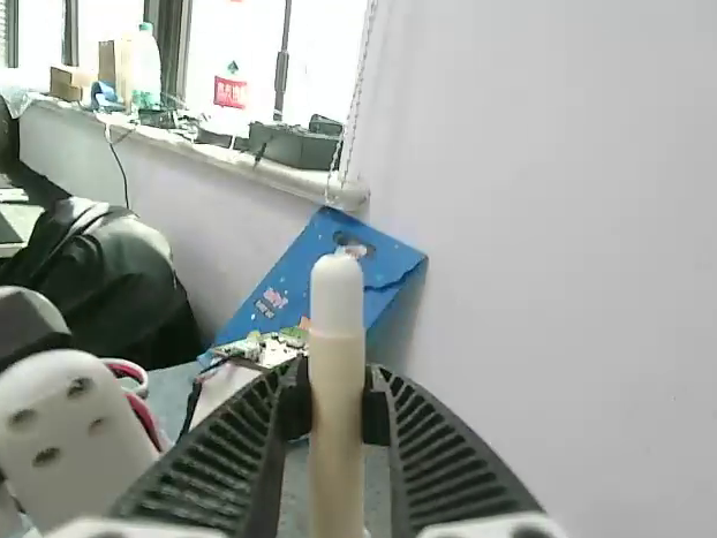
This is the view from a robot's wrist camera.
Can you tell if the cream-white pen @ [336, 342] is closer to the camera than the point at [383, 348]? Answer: yes
